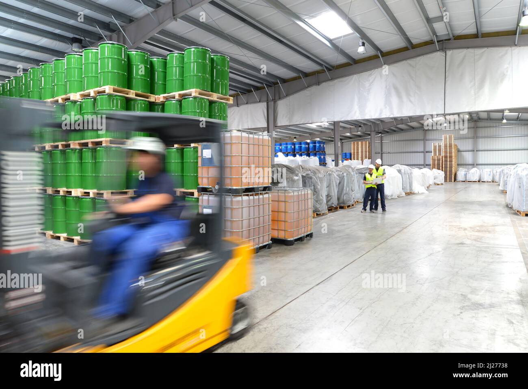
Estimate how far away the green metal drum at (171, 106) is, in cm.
628.9
